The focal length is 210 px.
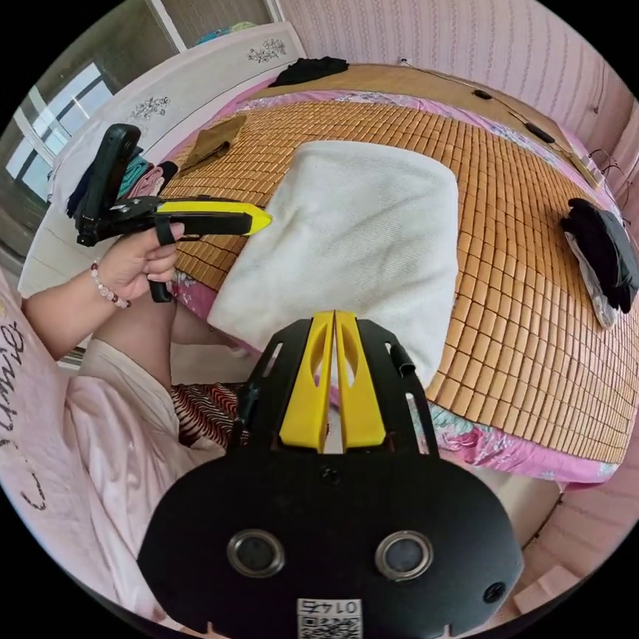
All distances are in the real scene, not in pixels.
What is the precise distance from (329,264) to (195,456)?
0.395 metres

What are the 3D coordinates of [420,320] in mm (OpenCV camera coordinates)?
(109, 1, 208)

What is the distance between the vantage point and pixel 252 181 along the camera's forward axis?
49.0cm

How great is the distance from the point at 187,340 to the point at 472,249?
81.3cm

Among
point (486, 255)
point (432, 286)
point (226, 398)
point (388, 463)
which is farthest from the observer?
point (226, 398)

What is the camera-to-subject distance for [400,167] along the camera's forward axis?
0.736 ft

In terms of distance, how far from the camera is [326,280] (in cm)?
25.9

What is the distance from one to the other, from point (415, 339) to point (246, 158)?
28.73 inches

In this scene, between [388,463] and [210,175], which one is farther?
[210,175]

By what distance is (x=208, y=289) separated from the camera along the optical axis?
42.3cm

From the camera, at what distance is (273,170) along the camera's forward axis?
0.484 meters

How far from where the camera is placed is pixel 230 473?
4.6cm

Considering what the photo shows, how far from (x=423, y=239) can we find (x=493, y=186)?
392mm

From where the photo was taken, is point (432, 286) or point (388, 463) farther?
point (432, 286)

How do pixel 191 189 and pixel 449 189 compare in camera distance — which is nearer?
pixel 449 189

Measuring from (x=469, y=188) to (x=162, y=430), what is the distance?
0.807 metres

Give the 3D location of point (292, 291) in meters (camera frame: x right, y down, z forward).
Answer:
(-0.035, -0.036, 0.267)

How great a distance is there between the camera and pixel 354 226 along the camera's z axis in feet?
0.842

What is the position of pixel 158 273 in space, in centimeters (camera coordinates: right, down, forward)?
(-21.5, -5.8, 22.7)

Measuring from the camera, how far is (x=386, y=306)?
215 mm

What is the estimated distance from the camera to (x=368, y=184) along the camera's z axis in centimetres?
24.8

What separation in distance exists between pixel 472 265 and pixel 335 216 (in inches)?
10.13

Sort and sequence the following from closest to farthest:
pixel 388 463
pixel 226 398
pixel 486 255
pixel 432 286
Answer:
1. pixel 388 463
2. pixel 432 286
3. pixel 486 255
4. pixel 226 398
